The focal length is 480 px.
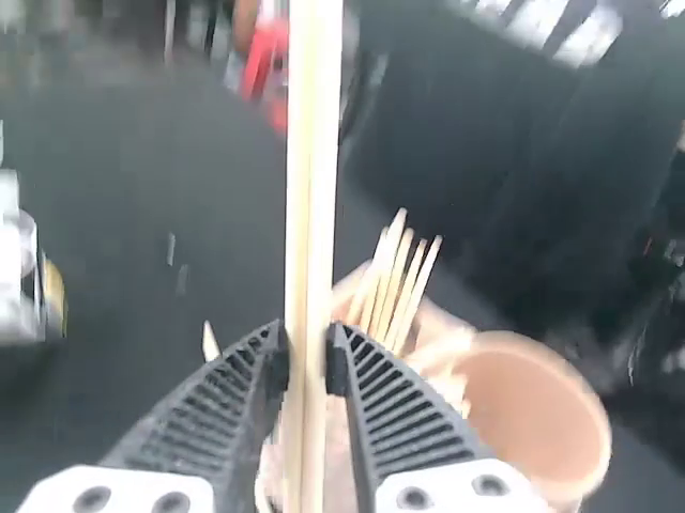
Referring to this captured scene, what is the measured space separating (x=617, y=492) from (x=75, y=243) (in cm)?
50.0

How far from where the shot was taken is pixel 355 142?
0.85 meters

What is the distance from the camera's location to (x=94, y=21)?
6.106 feet

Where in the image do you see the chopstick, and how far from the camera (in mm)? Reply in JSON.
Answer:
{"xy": [309, 213], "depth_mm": 113}

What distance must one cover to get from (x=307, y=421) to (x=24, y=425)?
0.28m

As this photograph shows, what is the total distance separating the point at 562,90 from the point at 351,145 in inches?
14.31

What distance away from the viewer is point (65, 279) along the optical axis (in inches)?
15.92

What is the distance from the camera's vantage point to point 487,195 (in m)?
0.72

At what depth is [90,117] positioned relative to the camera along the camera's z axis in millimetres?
571

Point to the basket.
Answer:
(450, 348)

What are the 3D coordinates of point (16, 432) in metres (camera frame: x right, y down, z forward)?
(-0.207, 0.118, 0.315)

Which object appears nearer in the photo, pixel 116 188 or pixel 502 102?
pixel 116 188

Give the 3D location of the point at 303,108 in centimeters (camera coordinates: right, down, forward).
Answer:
(-0.7, -3.1, 10.7)

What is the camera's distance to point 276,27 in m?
1.57

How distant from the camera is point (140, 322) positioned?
393 millimetres

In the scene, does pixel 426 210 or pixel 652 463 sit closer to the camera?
pixel 652 463

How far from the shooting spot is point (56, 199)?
467 mm

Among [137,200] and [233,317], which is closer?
[233,317]

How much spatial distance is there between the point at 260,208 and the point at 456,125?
13.10 inches
